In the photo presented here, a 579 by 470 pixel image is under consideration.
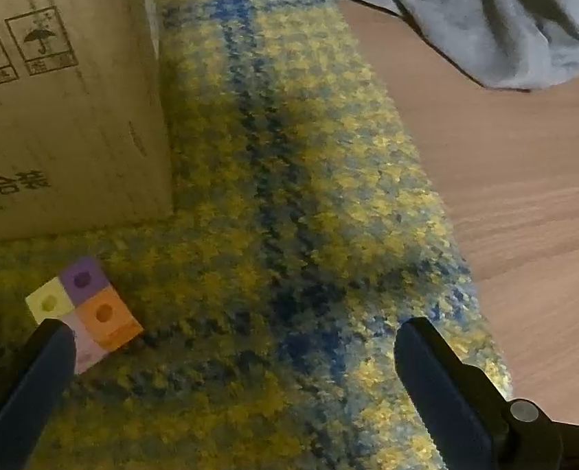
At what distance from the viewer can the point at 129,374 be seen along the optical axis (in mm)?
171

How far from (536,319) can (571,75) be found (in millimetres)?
200

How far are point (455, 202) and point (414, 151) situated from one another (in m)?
0.039

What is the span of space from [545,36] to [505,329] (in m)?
0.221

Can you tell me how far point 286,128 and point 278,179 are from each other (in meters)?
0.038

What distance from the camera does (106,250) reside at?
0.656ft

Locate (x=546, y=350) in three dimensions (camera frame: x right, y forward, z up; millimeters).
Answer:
(138, 191, -63)

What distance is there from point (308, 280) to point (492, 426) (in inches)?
5.24

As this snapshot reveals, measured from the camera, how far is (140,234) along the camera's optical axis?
205 mm

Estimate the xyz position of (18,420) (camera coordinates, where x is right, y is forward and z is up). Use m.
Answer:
(-0.054, 0.068, -0.040)

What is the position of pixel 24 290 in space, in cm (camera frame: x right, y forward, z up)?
(-13.4, 18.5, -3.1)

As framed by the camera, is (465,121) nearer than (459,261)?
No

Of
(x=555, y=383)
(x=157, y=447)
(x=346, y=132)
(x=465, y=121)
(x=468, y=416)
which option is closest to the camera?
(x=468, y=416)

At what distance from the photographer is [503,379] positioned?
0.172 meters

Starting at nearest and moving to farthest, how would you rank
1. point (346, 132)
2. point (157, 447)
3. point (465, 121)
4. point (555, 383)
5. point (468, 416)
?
point (468, 416) < point (157, 447) < point (555, 383) < point (346, 132) < point (465, 121)

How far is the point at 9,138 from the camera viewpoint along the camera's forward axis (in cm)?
13.1

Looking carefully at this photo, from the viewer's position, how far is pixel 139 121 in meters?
0.147

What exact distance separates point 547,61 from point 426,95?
0.103 metres

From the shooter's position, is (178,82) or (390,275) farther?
(178,82)

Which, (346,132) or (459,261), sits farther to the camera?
(346,132)

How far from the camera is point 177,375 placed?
173mm

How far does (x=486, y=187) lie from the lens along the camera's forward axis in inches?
9.45

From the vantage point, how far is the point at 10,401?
0.066 metres
